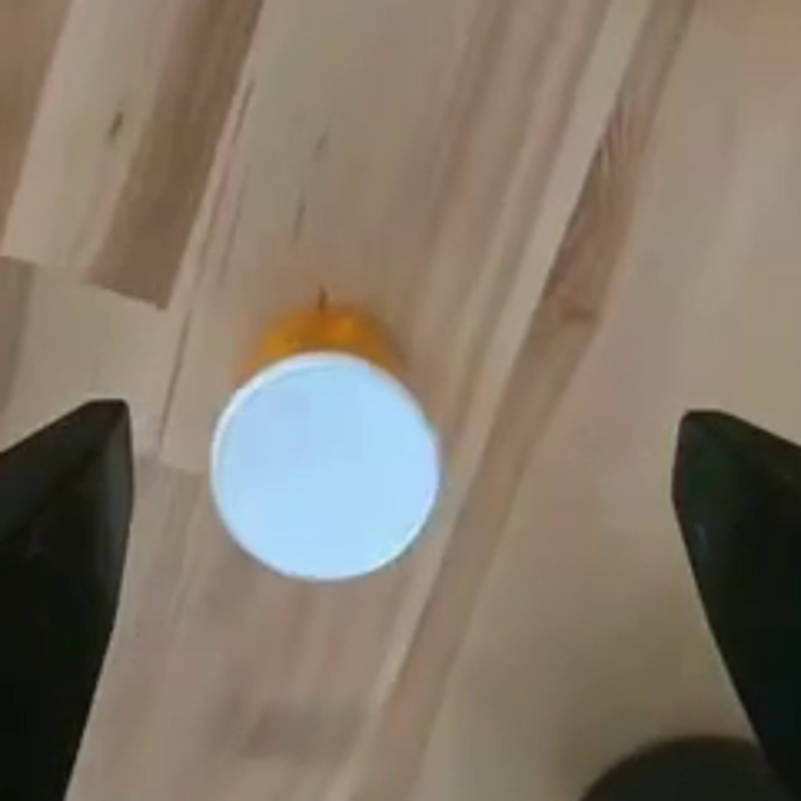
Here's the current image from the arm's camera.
**I want to know how far the white cap is from the camera. A rough figure will do. Reply in plain English.**
Somewhere near 8 inches.

**How wide is the white cap from the gripper's point of view? A rough figure will do. Reply in plain English.**
About 2 inches.

